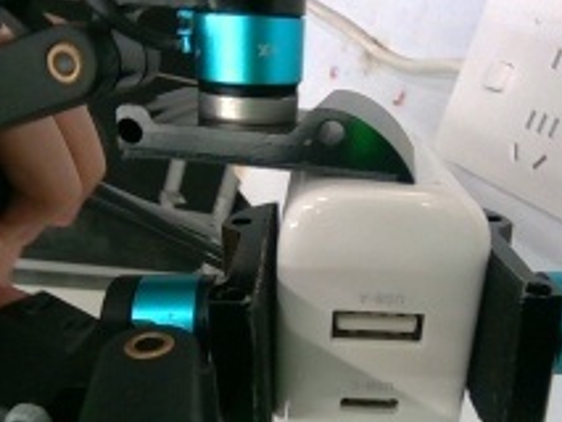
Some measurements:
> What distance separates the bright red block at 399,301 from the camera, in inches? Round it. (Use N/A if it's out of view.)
N/A
